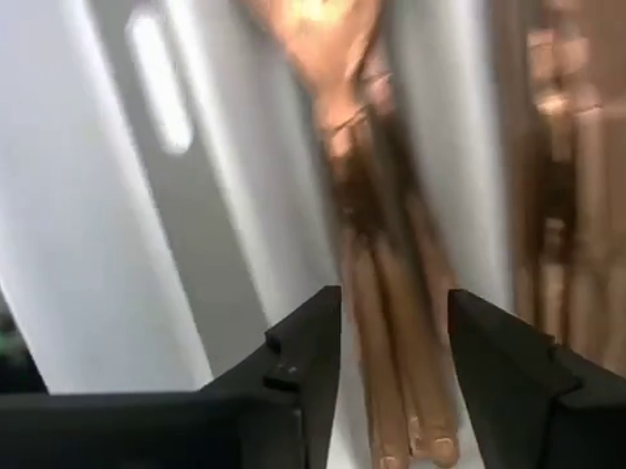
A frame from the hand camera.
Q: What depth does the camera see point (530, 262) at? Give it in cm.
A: About 11.9 centimetres.
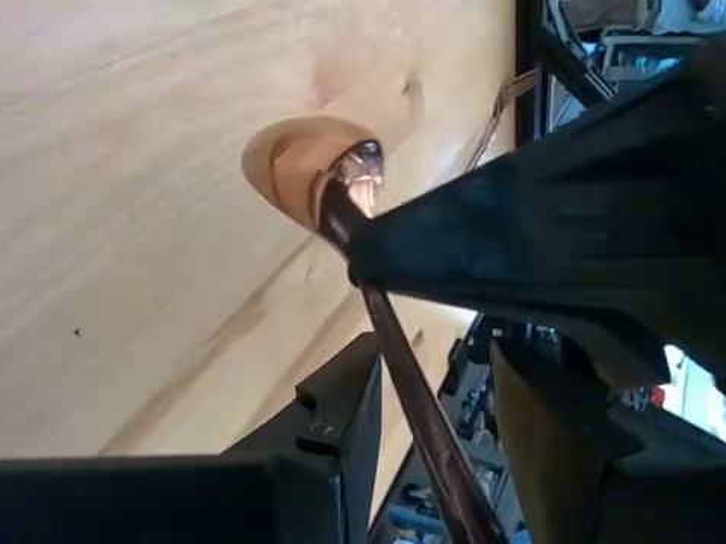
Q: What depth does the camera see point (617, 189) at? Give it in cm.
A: About 9.4 centimetres.
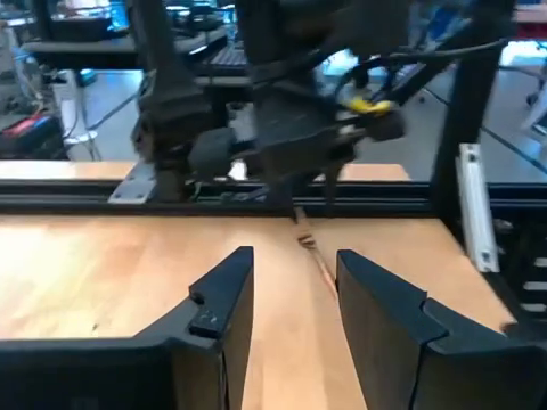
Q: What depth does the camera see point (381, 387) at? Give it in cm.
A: About 7.7 centimetres.
